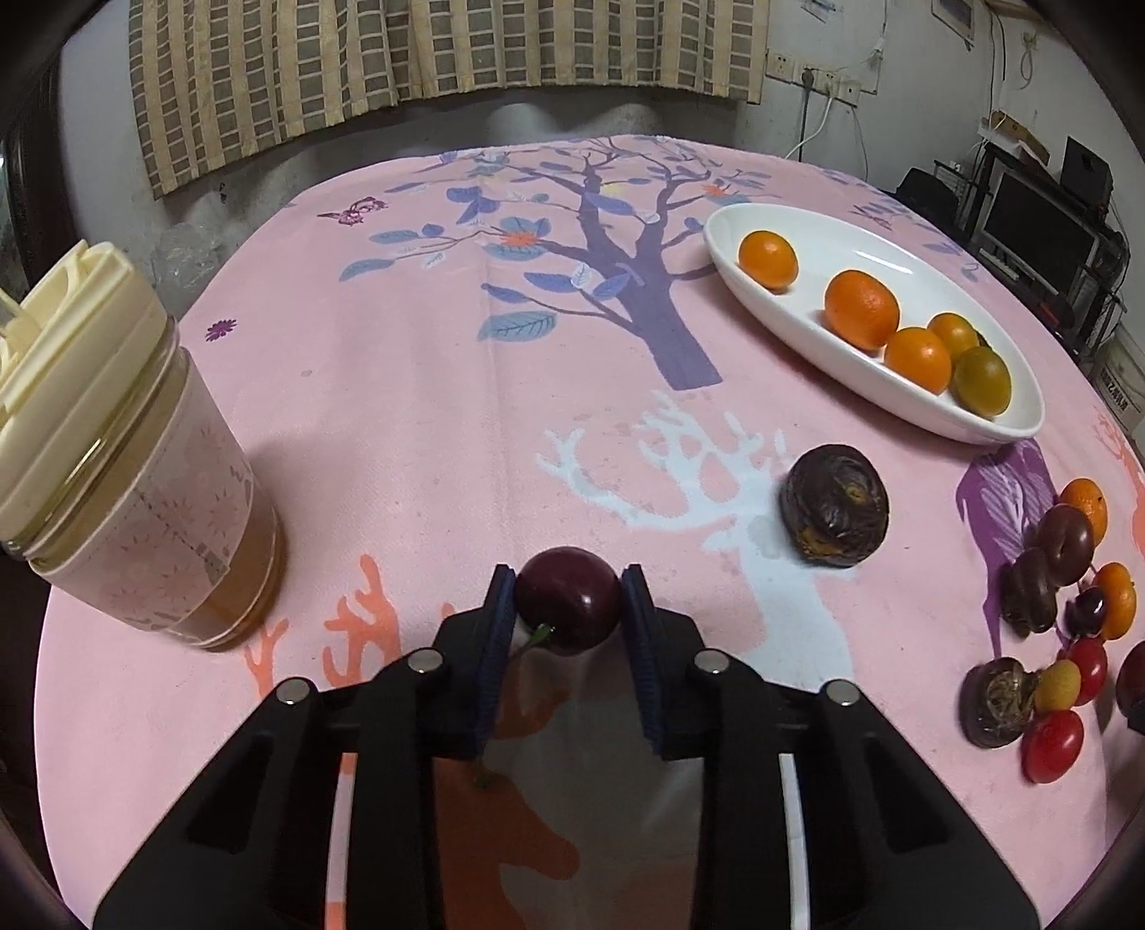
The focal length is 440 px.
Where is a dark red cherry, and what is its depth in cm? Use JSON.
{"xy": [569, 599], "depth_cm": 10.5}
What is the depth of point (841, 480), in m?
0.129
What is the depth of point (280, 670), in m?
0.107
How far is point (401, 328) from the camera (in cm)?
20.7
